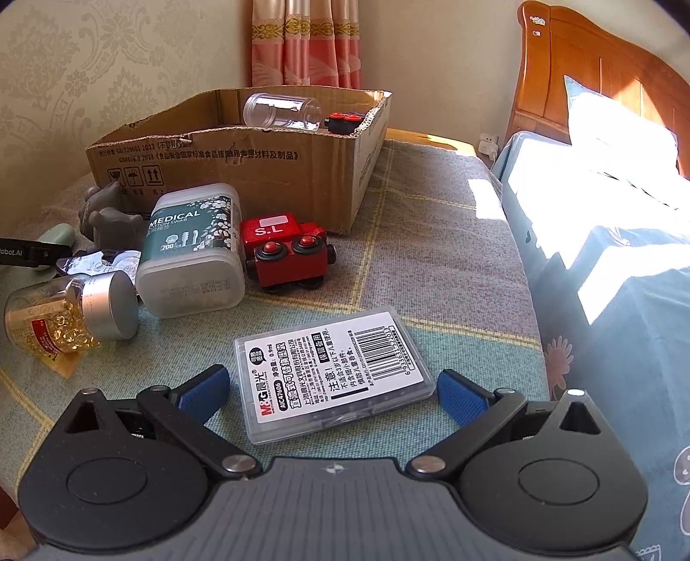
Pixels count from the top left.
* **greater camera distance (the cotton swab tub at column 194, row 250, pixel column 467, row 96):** Pixel column 467, row 96.
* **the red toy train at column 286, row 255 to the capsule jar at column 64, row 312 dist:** 13.7 cm.
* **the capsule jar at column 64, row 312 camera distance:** 13.4 cm.
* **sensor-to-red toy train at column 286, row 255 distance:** 17.9 cm.
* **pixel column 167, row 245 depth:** 16.1 cm.
